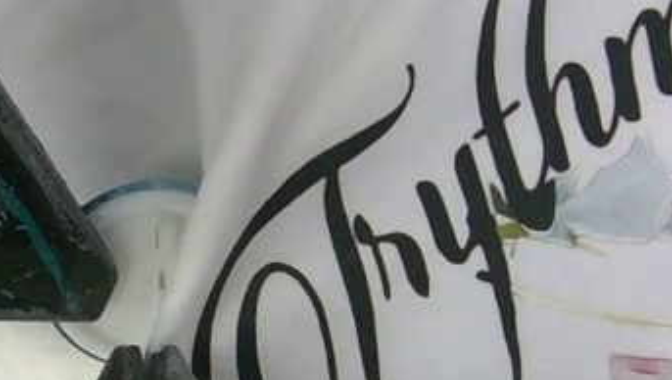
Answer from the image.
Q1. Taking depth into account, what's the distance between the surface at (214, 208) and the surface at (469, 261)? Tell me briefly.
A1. As the crow flies, the surface at (214, 208) to the surface at (469, 261) is 5.1cm.

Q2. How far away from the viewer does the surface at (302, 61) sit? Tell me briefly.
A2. The surface at (302, 61) has a depth from the camera of 18.0cm.

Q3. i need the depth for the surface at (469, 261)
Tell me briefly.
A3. Looking through the camera, the surface at (469, 261) is about 17.0cm away.

